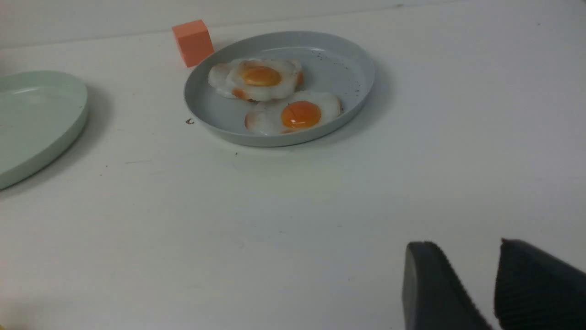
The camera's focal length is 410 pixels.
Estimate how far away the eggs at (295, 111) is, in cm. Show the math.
True size: about 9.1 cm
Endpoints: (245, 125), (338, 100)
Size in the image = sqrt((338 - 245)^2 + (125 - 100)^2) = 96 px
Depth = focal length * true size / size in the image = 410 * 9.1 / 96 = 38.9 cm
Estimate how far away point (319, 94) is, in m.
0.406
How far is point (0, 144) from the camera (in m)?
0.401
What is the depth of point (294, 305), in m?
0.259
